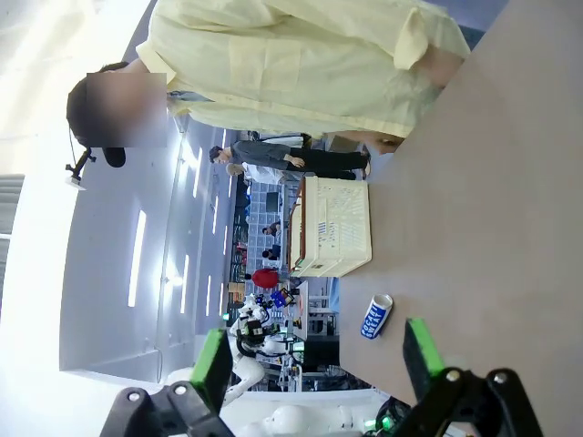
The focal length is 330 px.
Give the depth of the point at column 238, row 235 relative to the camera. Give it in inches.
221.5 in
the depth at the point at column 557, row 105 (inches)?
10.6 in
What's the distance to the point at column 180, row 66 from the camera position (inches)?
23.8 in
